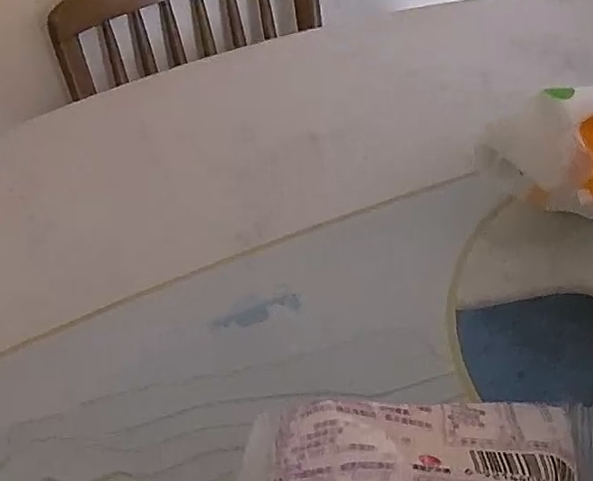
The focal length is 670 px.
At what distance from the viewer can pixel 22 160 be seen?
442 millimetres

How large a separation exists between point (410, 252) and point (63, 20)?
90.1 cm

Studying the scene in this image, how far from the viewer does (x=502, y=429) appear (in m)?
0.145

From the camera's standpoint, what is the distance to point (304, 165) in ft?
1.130

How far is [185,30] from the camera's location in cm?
111.7

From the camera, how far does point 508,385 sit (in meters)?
0.197

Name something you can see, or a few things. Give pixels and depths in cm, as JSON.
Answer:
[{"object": "wooden chair", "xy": [188, 8], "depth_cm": 109.8}, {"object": "round marble table", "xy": [108, 250], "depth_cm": 31.3}]

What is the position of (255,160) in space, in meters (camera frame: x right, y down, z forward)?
(-0.022, -0.043, 0.361)

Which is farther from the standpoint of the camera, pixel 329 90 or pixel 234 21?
pixel 234 21

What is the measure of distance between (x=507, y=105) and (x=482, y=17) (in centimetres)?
19.2

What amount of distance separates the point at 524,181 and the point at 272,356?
4.39 inches

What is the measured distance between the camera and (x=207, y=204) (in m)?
0.330

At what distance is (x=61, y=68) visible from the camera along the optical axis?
1.012 m

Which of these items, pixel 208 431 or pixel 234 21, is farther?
pixel 234 21

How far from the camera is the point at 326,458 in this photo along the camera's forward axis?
0.134 m

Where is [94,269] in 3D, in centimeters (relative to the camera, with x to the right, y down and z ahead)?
(-9.4, 1.1, 30.2)

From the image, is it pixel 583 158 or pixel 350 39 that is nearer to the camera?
pixel 583 158

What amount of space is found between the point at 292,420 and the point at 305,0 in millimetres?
1037
